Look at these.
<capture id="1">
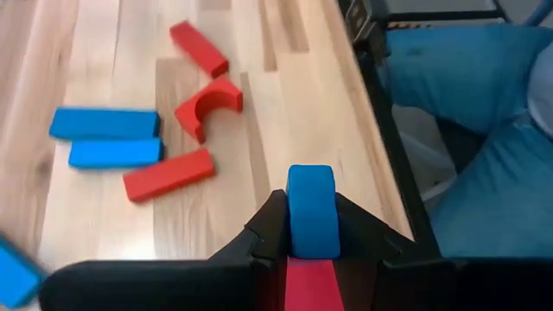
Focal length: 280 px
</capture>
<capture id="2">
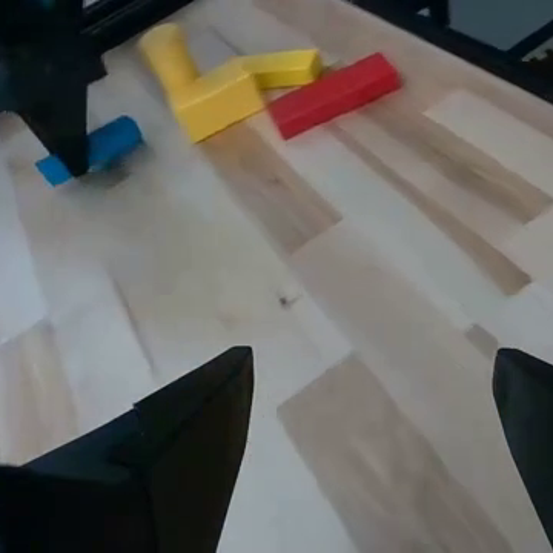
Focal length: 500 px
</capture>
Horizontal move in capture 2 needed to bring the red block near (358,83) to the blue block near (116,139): left.
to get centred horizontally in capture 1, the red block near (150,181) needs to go right.
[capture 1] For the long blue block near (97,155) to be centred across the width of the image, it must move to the right.
